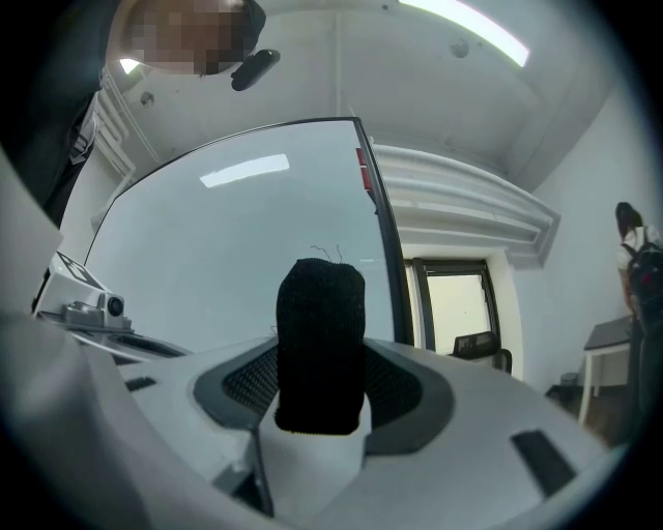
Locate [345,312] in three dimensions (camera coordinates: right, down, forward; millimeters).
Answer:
(11, 29, 93)

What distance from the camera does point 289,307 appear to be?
0.093 meters

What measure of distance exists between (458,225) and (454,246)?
24.8 centimetres

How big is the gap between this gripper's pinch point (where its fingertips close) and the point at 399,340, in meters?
0.102

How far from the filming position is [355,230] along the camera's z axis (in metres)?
0.212

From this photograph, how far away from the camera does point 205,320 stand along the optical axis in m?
0.178

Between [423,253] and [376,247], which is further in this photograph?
[423,253]

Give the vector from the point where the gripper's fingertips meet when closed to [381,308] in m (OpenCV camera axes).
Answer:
(0.068, -0.002, 0.063)

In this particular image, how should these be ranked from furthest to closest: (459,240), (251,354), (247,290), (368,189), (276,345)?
(459,240)
(368,189)
(247,290)
(276,345)
(251,354)

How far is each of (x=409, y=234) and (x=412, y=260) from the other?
0.303 metres

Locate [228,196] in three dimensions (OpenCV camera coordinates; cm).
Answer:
(-19.8, -13.6, 26.6)

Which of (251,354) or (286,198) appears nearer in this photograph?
(251,354)

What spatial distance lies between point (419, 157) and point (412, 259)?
2.765 feet

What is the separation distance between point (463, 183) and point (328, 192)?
124.5 centimetres

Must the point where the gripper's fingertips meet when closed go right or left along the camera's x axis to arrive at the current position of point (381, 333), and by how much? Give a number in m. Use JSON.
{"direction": "right", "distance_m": 0.066}

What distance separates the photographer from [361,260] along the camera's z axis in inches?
7.66

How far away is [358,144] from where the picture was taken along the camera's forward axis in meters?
0.303

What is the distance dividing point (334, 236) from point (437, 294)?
4.876 feet

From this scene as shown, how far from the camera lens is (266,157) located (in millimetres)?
309

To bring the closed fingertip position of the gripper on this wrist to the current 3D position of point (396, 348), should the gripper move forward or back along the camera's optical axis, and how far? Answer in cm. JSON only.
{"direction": "back", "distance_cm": 3.3}

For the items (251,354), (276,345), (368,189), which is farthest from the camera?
(368,189)

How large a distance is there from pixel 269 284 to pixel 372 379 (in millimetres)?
159

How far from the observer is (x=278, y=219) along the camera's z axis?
0.756 feet

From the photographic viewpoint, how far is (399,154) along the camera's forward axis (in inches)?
28.50

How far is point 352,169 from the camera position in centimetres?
26.6

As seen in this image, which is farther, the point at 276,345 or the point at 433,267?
the point at 433,267

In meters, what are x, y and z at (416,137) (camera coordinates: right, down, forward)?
(1.214, -1.739, 1.611)
